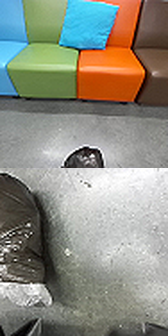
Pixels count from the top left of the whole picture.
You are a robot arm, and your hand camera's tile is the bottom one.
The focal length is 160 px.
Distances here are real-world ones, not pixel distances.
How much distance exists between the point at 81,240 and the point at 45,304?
20.8 centimetres

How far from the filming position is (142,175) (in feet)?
1.08

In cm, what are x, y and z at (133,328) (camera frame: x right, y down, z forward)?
(10.7, 16.8, 36.7)

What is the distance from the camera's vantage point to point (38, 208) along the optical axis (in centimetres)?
47.0

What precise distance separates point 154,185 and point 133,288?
21.3 cm

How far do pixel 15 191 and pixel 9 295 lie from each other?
273mm

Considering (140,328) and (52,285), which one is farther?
(52,285)

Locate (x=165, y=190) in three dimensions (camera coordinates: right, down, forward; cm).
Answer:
(14.9, -11.4, 31.3)

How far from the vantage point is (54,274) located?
463 mm

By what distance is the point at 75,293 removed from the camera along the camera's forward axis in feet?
1.42

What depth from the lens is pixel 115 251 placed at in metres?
0.37

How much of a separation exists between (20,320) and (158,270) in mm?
493

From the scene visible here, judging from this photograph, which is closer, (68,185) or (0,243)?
(0,243)

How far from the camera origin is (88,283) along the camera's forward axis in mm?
412

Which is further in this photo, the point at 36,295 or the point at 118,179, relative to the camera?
the point at 36,295

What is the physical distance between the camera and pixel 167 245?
0.32 metres

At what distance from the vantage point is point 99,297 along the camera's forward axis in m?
0.40
